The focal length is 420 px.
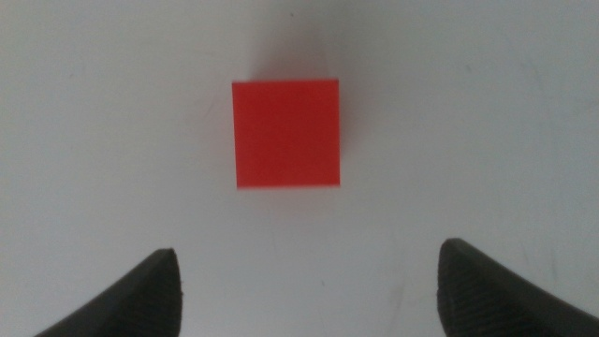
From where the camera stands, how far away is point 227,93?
0.24m

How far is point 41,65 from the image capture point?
0.24 metres

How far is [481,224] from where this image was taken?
0.819 feet

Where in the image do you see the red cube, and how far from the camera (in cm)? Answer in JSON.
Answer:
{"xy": [287, 133], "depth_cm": 18.7}

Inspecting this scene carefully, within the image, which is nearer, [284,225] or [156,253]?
[156,253]

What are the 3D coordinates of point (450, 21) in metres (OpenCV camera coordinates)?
(0.081, -0.083, 0.236)

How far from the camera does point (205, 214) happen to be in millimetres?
248

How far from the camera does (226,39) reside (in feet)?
0.78

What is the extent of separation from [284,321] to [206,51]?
165 millimetres

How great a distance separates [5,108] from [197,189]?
117 mm

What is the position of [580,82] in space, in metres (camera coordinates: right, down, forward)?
(0.156, -0.049, 0.239)

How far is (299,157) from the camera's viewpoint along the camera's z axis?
18.9 cm

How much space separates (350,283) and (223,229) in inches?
3.23

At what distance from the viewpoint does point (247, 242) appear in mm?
250

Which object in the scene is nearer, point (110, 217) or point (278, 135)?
point (278, 135)

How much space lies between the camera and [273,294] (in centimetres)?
25.4

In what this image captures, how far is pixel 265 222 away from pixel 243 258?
2.6 cm

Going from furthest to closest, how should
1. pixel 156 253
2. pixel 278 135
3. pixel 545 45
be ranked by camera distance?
pixel 545 45, pixel 278 135, pixel 156 253
